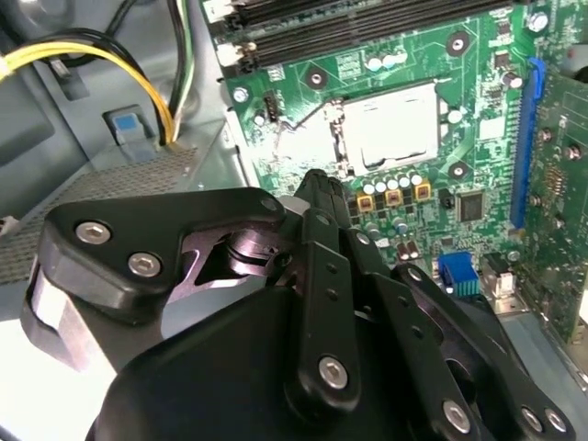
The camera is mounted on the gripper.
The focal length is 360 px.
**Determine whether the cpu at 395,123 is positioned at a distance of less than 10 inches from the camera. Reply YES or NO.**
YES.

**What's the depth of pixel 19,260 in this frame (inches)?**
5.3

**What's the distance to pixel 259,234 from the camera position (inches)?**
4.3

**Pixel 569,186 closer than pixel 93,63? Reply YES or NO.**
YES.

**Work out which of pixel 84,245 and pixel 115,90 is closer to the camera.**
pixel 84,245

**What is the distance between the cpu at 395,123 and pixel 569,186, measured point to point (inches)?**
3.6

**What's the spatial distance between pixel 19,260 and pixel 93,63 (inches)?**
5.1

